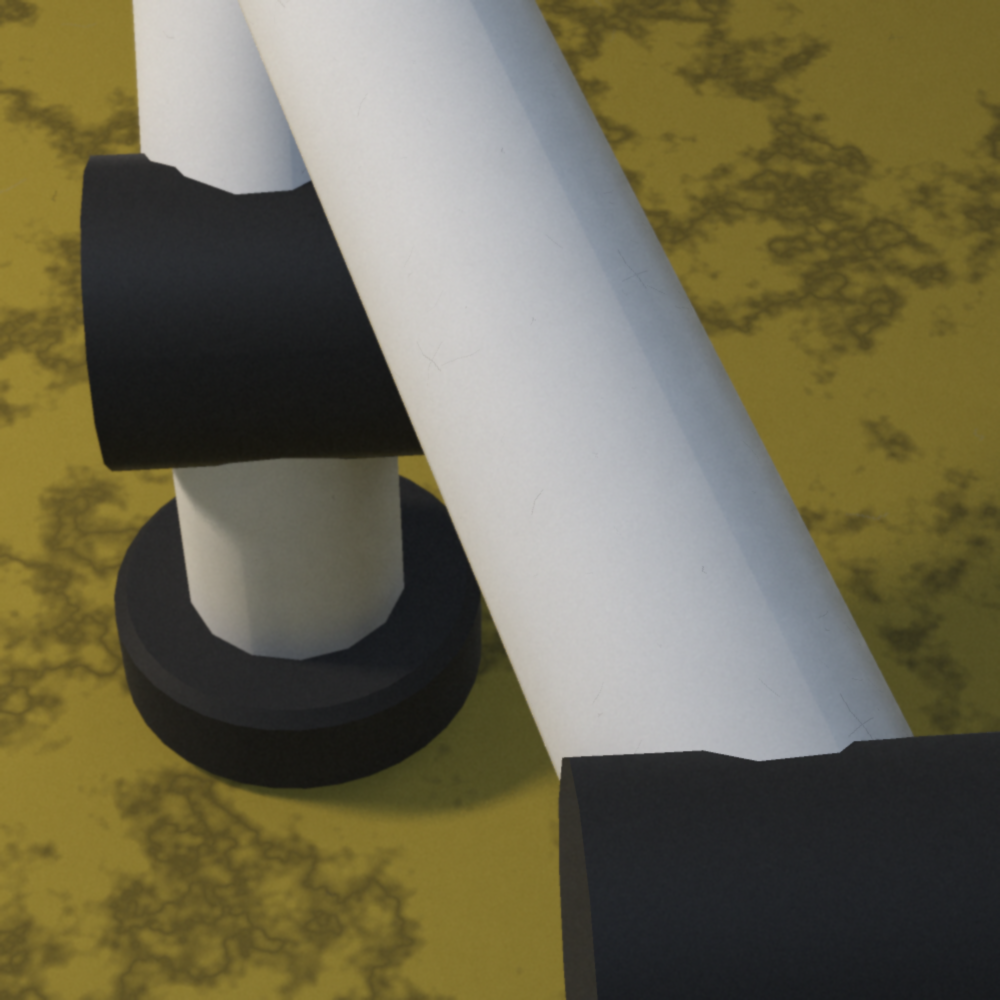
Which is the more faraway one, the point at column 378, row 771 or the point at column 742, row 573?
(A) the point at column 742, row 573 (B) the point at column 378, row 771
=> B
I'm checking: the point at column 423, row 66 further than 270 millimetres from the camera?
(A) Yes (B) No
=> A
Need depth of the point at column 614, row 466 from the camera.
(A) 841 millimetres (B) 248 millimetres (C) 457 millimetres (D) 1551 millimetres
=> C
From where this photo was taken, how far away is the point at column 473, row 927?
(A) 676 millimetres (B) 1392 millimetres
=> A
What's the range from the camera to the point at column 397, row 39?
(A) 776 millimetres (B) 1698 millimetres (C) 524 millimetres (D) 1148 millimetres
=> C
